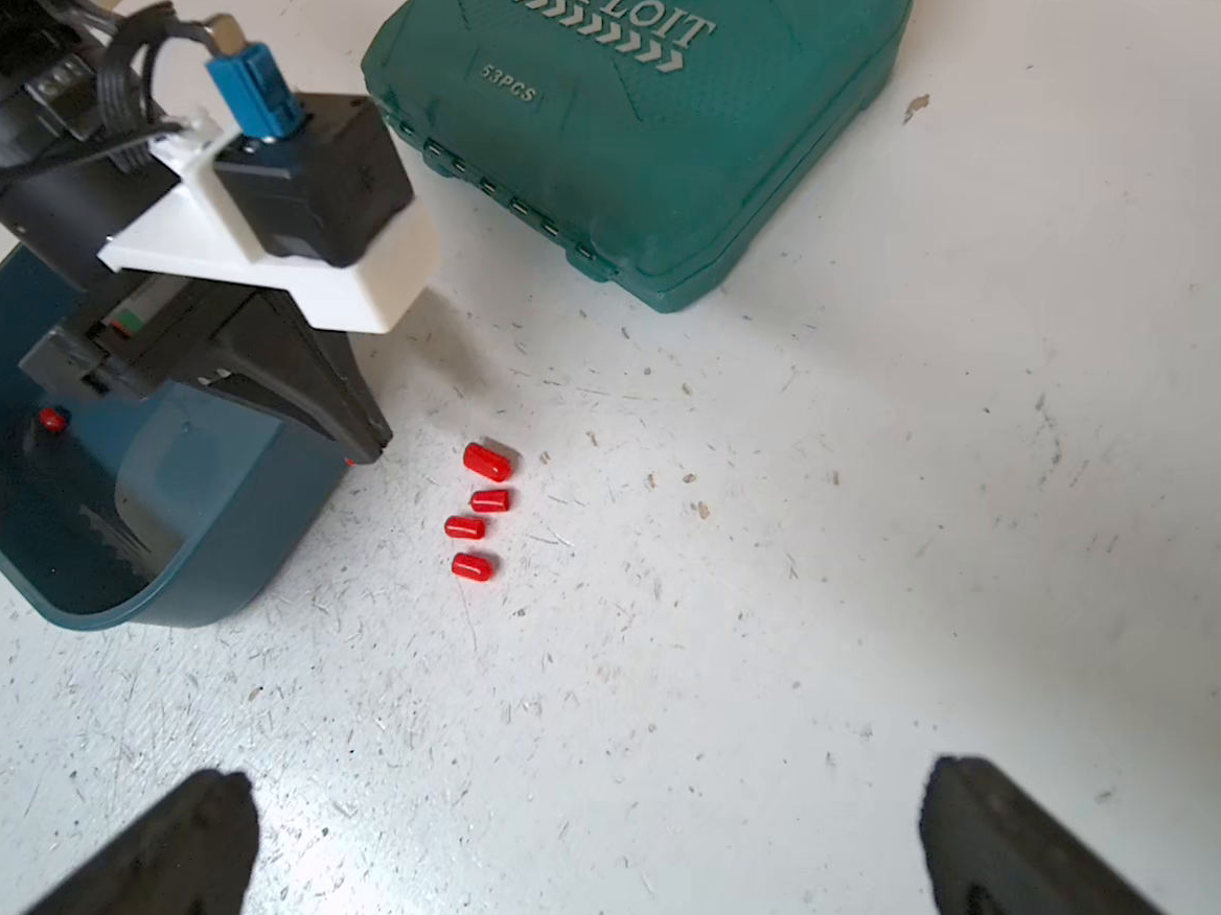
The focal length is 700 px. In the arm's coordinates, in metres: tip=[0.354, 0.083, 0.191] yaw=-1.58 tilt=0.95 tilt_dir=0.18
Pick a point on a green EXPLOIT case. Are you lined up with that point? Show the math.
Green EXPLOIT case: at (637, 56)
Spot straight below the gripper: (701, 803)
Offset right in the picture ≈ -0.004 m
Offset up in the picture ≈ 0.300 m
Picture right, in the arm's axes = (cos(yaw), sin(yaw)) = (cos(-1.58), sin(-1.58)) = (-0.009, -1.000)
Picture up, in the arm's axes = (-sin(yaw), cos(yaw)) = (1.000, -0.009)
Move = offset right * picture right + offset up * picture up = -0.004 * (-0.009, -1.000) + 0.300 * (1.000, -0.009) = (0.300, 0.001) m
Target = tip + move = (0.354, 0.083) + (0.300, 0.001) = (0.654, 0.084) m
Length of the move = sqrt(0.300^2 + 0.001^2) = 0.300 m
Lined up (within 0.02 m)? 0.300 >= 0.02, so no
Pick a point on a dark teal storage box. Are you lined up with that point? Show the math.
Dark teal storage box: at (142, 514)
Spot straight below the gripper: (701, 803)
Offset right in the picture ≈ -0.289 m
Offset up in the picture ≈ 0.125 m
Picture right, in the arm's axes = (cos(yaw), sin(yaw)) = (cos(-1.58), sin(-1.58)) = (-0.009, -1.000)
Picture up, in the arm's axes = (-sin(yaw), cos(yaw)) = (1.000, -0.009)
Move = offset right * picture right + offset up * picture up = -0.289 * (-0.009, -1.000) + 0.125 * (1.000, -0.009) = (0.128, 0.288) m
Target = tip + move = (0.354, 0.083) + (0.128, 0.288) = (0.482, 0.371) m
Length of the move = sqrt(0.128^2 + 0.288^2) = 0.315 m
Lined up (within 0.02 m)? 0.315 >= 0.02, so no
